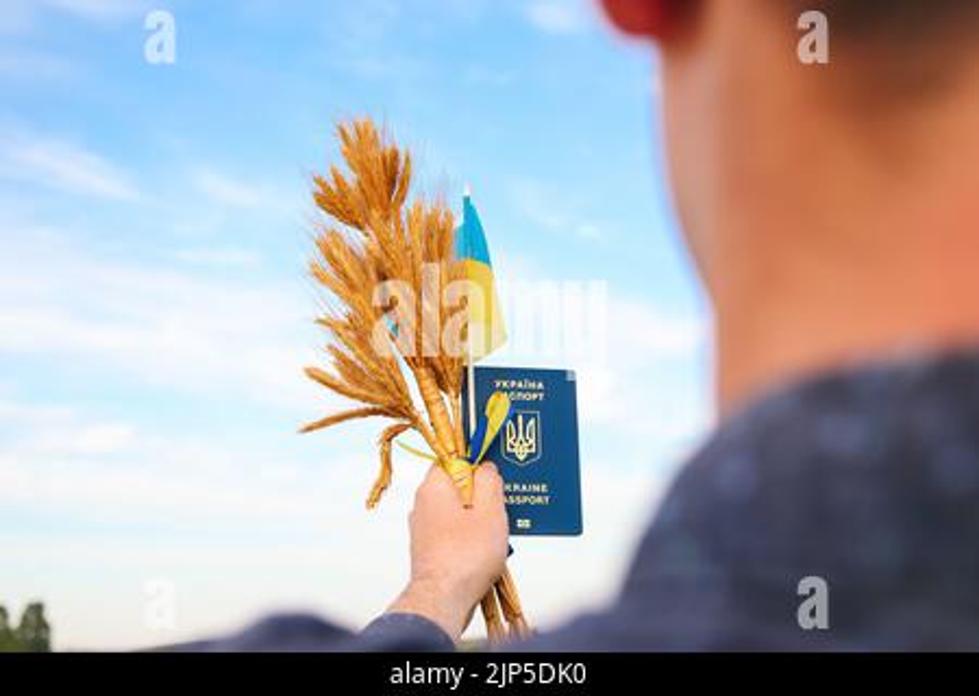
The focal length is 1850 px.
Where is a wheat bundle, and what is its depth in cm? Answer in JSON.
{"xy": [394, 320], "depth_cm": 133.7}
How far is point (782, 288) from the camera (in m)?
0.743
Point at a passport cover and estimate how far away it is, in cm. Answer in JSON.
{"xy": [536, 449], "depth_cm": 138.4}
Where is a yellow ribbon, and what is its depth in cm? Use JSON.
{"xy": [466, 466], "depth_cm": 134.2}
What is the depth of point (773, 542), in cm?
72.3
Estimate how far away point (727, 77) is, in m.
0.759
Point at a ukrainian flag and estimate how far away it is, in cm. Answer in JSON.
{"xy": [481, 286], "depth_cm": 136.1}
